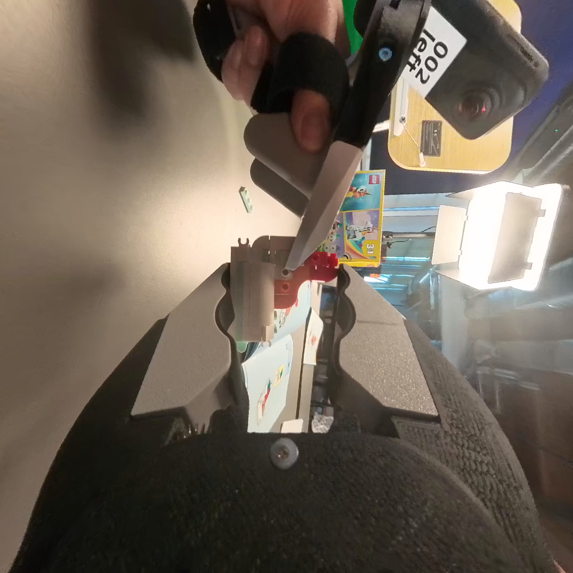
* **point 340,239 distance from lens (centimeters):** 49
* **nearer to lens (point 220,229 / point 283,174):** point 283,174
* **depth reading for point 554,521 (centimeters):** 266
